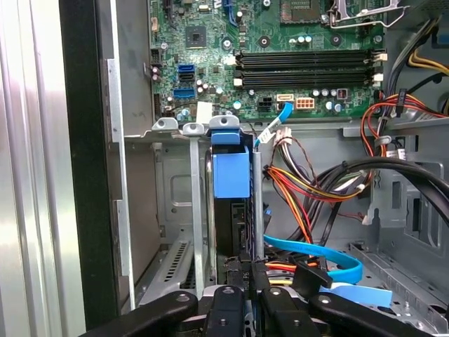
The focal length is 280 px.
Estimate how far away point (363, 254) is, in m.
0.291
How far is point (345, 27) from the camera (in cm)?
28.7
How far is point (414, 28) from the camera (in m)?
0.297
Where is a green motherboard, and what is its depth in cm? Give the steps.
Position in the image: (209, 45)
Edge pixels: (150, 60), (365, 60)
Apparent size = 365 - 150 = 215 px
Physical size ~ 22.6 cm
Depth = focal length * physical size / apparent size = 280 * 22.6 / 215 = 29.4 cm
